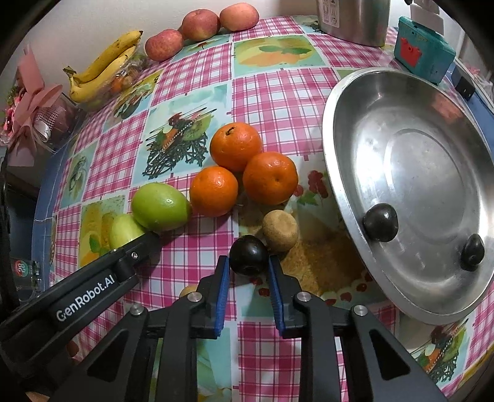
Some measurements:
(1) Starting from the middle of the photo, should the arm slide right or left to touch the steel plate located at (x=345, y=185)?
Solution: right
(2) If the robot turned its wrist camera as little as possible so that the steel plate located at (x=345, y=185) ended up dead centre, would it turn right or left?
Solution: right
